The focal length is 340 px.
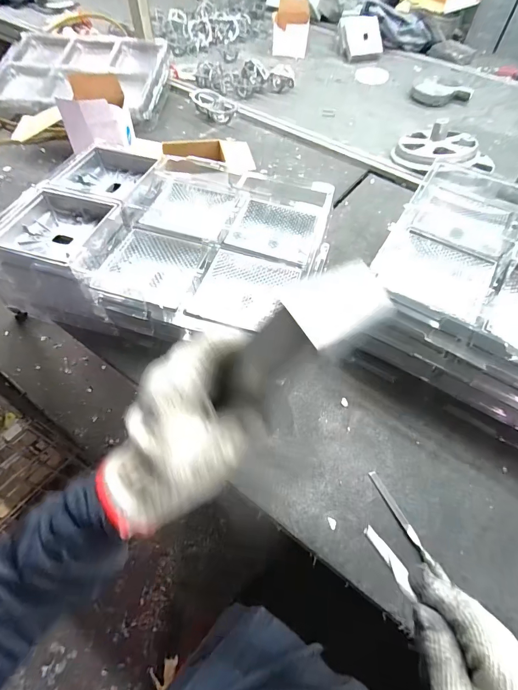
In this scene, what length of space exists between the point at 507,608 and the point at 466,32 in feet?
7.512

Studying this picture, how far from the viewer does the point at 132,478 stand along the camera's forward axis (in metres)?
0.242

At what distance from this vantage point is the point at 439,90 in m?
1.249

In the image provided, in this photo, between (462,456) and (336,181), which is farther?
(336,181)

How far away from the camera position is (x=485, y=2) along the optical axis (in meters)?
1.495

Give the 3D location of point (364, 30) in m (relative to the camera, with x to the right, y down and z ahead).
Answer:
(0.416, -1.246, 1.363)

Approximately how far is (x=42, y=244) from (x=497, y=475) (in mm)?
752

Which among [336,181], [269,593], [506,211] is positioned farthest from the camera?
[336,181]

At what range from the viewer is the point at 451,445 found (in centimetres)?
49.4

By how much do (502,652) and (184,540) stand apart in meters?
1.016

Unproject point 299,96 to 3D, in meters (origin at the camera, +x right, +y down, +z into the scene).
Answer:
(0.141, -0.860, 1.189)

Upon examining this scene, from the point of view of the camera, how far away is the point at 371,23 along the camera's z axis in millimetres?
1355

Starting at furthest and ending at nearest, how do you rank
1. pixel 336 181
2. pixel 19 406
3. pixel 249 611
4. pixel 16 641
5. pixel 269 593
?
pixel 19 406 > pixel 336 181 > pixel 269 593 > pixel 249 611 > pixel 16 641

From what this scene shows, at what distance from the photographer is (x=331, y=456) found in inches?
19.20

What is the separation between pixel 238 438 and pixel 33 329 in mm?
1640

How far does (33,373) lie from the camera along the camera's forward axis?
1434 millimetres

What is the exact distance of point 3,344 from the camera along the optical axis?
4.951 ft

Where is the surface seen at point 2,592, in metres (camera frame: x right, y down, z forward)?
(-0.181, 0.174, 0.242)

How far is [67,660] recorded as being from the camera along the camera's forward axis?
93.9 cm

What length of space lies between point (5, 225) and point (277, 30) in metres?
1.458

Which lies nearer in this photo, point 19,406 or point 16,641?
point 16,641

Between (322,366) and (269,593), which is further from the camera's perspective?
(269,593)

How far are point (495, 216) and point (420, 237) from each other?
15.9 cm
